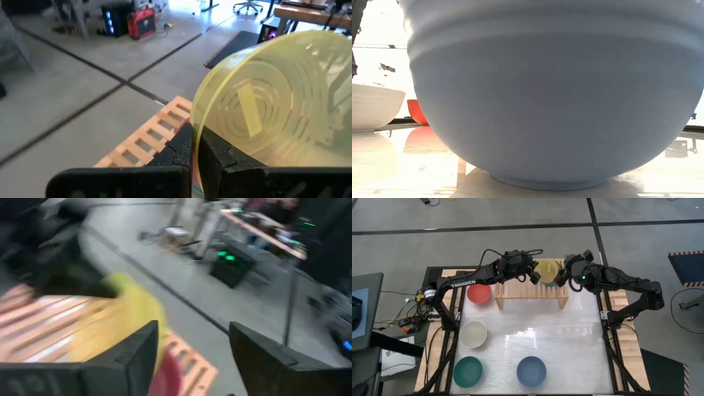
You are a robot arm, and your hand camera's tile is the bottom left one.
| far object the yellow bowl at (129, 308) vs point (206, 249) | point (206, 249) |
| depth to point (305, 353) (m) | 2.23 |
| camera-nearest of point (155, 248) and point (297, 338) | point (297, 338) |
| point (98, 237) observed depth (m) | 2.62 |
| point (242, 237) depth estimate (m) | 3.26 |
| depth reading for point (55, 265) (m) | 0.15 |
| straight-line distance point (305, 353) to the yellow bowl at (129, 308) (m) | 2.72 |
